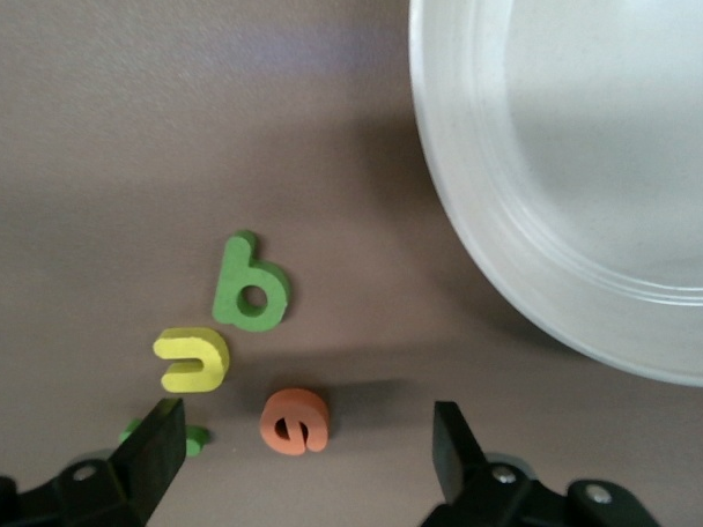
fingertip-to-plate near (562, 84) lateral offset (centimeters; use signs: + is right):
7.3
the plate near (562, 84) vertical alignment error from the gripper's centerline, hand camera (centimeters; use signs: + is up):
11.1
